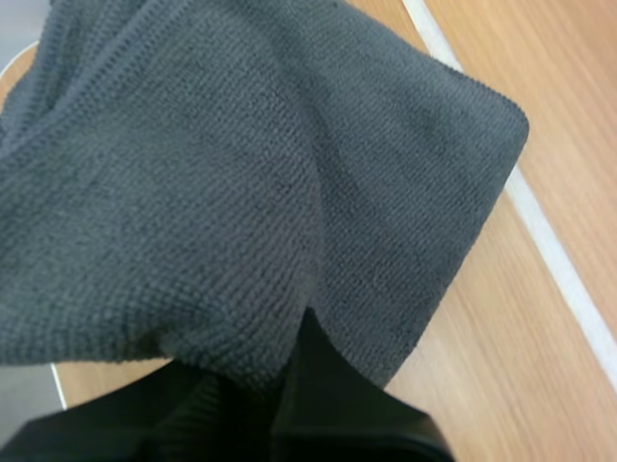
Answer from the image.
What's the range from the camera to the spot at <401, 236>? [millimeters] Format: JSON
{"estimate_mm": 161}

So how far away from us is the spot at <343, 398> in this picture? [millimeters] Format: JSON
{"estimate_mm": 64}

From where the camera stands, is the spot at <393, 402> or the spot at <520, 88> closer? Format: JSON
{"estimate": "spot at <393, 402>"}

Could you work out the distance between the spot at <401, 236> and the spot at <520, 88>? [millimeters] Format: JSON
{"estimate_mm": 111}

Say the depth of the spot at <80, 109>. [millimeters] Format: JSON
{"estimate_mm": 108}

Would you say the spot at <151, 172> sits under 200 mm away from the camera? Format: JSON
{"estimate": true}

